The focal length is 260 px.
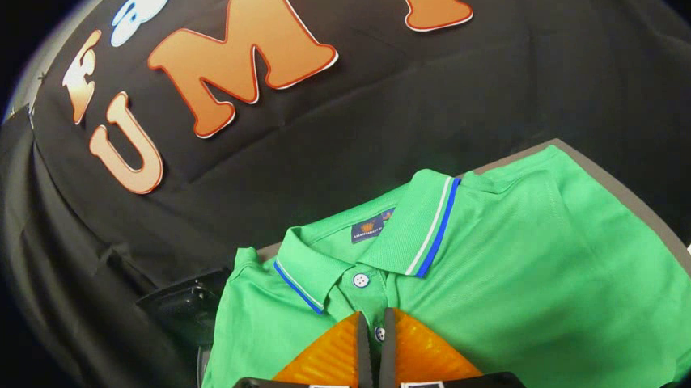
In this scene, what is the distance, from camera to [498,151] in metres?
0.606

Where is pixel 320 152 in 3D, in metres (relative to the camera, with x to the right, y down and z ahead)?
(-0.061, -0.112, 0.608)

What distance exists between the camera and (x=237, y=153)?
0.599m

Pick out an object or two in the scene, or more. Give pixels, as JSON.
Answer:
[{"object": "table", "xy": [648, 217]}, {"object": "green polo shirt", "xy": [498, 286]}]

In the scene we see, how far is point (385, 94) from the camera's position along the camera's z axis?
1.730 ft

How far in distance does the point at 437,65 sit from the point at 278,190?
0.517m

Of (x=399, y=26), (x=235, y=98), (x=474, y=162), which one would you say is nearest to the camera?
(x=399, y=26)

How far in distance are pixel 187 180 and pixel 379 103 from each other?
558mm

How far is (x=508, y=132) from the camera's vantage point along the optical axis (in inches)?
22.53

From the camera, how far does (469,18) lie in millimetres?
401

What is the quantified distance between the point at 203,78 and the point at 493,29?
68.2 centimetres

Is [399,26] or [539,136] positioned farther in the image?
[539,136]

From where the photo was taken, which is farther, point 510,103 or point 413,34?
point 510,103

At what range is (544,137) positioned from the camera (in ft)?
1.869

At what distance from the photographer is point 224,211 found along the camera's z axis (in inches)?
27.55

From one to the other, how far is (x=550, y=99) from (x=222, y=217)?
3.327 feet

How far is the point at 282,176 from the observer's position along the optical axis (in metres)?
0.642

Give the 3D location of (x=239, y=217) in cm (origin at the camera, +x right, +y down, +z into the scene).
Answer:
(-30.9, 7.4, 71.2)
